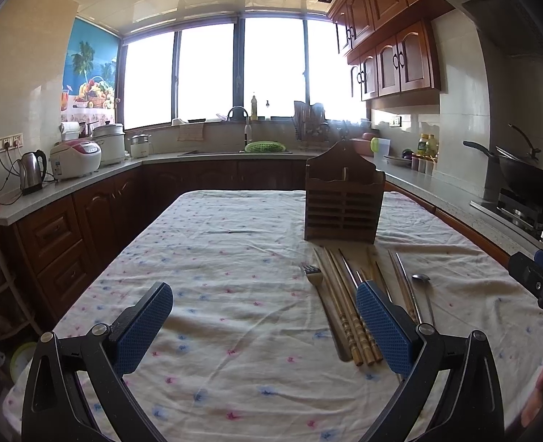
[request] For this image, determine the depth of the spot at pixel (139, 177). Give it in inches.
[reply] It's about 53.4 in away.
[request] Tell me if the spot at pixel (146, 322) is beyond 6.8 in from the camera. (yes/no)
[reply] No
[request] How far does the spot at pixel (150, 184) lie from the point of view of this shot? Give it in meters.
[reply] It's about 1.420 m away.
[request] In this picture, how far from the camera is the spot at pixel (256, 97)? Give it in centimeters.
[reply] Approximately 175.5 cm.
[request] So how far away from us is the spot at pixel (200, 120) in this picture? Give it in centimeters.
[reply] 189.6 cm from the camera.
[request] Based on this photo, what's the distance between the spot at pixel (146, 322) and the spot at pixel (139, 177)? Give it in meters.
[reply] Around 1.590 m.
